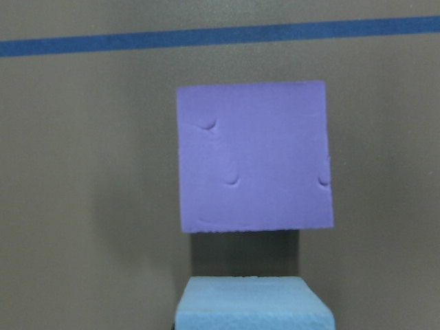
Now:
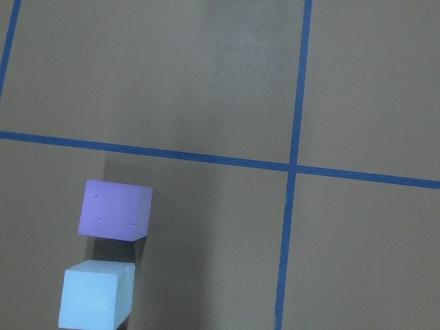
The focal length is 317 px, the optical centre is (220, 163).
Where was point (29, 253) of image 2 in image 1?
[60, 287]
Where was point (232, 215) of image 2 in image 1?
out of view
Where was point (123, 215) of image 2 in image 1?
[293, 164]
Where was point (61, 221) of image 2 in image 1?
[112, 210]
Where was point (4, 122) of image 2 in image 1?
out of view
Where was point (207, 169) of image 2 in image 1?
[405, 48]
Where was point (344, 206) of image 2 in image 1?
out of view
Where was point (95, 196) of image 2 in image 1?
[209, 128]
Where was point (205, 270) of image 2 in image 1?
[439, 262]
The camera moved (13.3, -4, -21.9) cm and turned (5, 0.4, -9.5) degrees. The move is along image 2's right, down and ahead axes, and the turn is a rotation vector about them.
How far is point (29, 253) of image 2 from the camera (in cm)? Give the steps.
Same point in image 1: (60, 287)
Lens distortion: small
Without the rotation = (60, 287) rotated by (-5, -0.4, 9.5) degrees = (30, 291)
Parallax in y = 291 - 253 = 38 px
Pixels from centre = 291 - 163 = 128 px
Depth = (focal length · move down - pixels from centre · move ahead) / parallax = (317 · (-4) - 128 · (-21.9)) / 38 = (-1268 - (-2803.2)) / 38 = 1535.2 / 38 = 40.4 cm
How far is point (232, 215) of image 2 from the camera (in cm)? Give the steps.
Same point in image 1: out of view, so can't triangulate
Depth ≈ 40.4 cm
